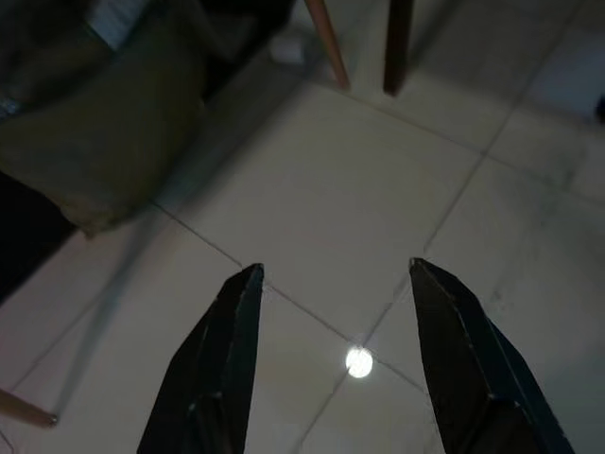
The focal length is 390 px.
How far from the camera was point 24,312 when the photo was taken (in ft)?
2.868

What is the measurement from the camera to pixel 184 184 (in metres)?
0.975

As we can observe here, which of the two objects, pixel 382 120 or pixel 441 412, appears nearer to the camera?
pixel 441 412

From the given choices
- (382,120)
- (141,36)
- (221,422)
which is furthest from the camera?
(382,120)

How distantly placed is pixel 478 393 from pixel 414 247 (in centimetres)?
78.3

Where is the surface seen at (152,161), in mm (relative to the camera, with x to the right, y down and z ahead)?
(-344, -144, 862)

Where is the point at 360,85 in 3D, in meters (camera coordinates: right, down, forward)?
(0.148, -0.379, 1.044)

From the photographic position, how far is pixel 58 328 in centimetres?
84.5

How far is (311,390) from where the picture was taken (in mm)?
726

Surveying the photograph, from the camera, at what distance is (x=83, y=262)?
2.992 feet

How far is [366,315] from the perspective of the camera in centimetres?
77.6

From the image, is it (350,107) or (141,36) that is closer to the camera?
(141,36)

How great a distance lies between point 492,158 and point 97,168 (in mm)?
881

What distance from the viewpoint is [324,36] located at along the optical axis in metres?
0.895

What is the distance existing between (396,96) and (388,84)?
39 millimetres

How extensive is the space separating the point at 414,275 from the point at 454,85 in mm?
1031

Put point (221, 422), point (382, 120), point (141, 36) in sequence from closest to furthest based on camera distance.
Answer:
point (221, 422) → point (141, 36) → point (382, 120)

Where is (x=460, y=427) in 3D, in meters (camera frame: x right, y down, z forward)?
(0.031, 0.040, 0.076)

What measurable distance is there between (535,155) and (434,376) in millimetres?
967

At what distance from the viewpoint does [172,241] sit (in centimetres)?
90.5

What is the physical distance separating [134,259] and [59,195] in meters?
0.211

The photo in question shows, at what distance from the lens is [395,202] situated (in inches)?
34.52

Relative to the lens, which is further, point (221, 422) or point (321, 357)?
point (321, 357)
